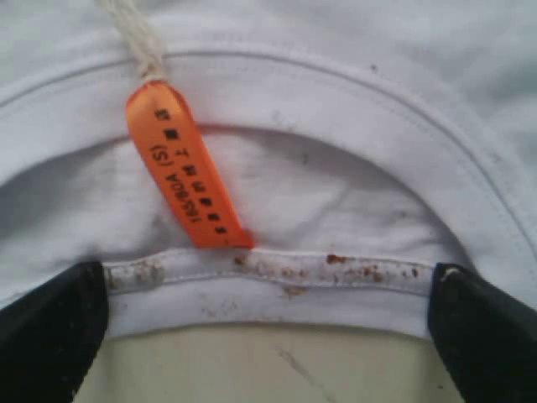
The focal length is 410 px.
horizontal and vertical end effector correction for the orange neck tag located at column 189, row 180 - Left by 1.9cm, then up by 3.9cm.
